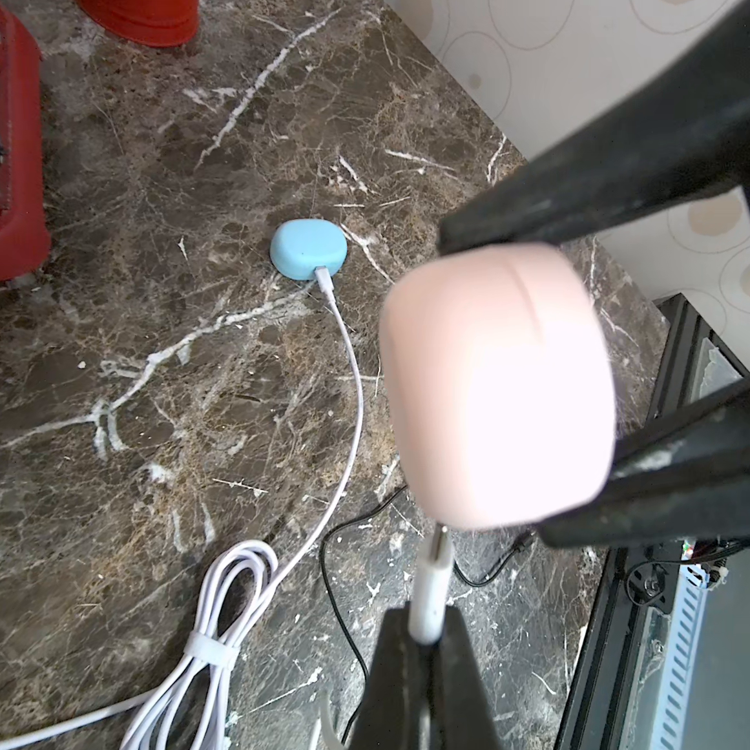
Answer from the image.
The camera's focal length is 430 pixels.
Query: Before I do anything, I need to know how wide the blue case located at (310,248) is.
A. 0.016m
B. 0.008m
C. 0.059m
D. 0.031m
Result: C.
Query: What is the distance between the pink case located at (495,385) and the blue case located at (310,248), measured point to point?
A. 1.776m
B. 0.311m
C. 0.556m
D. 0.993m
Result: B.
Query: closest to cam between the blue case located at (310,248) and the pink case located at (495,385)?
A. the blue case
B. the pink case
Result: B.
